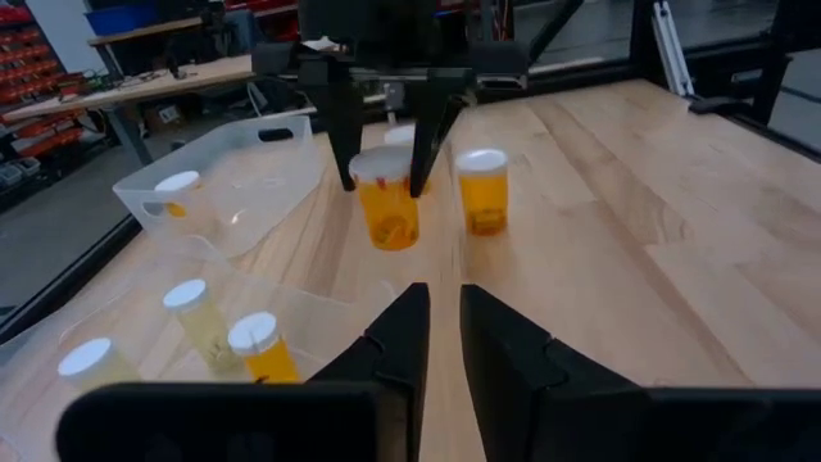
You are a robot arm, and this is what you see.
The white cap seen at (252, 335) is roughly 27 mm across.
